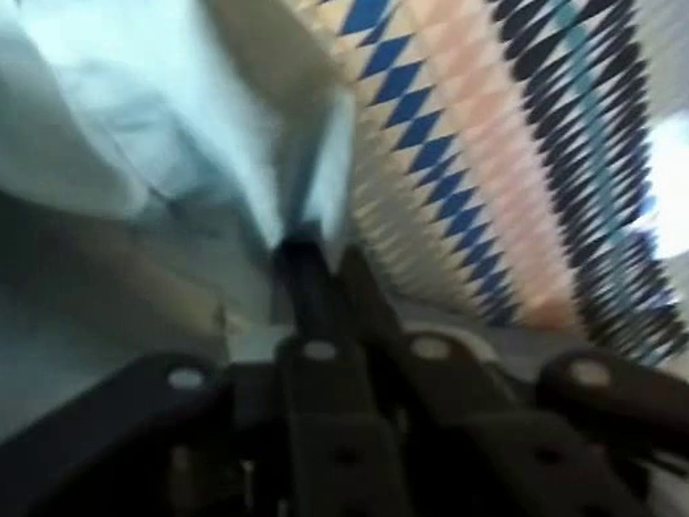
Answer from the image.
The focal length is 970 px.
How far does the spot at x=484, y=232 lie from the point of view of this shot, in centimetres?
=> Its depth is about 82.3 centimetres.
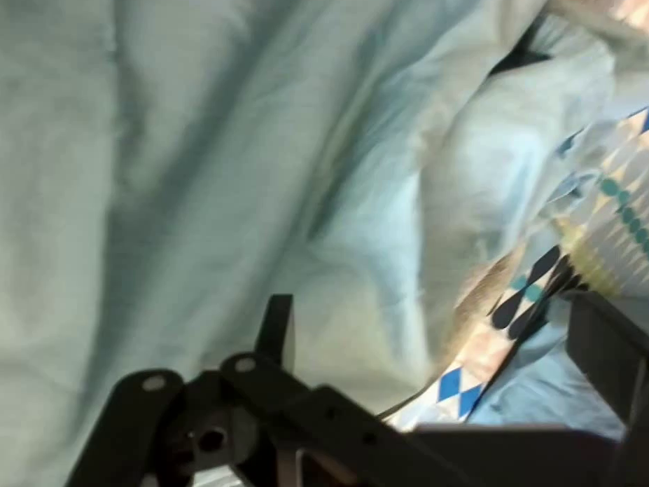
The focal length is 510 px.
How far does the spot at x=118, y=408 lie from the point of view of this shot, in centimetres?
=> Its depth is about 10.1 centimetres.
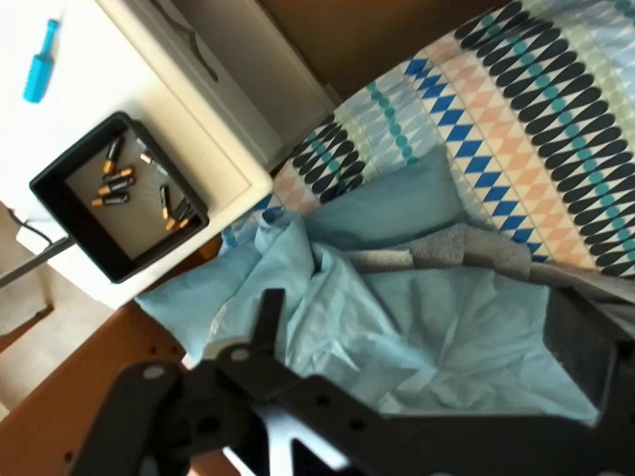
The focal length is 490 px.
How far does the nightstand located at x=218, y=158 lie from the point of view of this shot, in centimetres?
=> Its depth is about 61.7 centimetres.
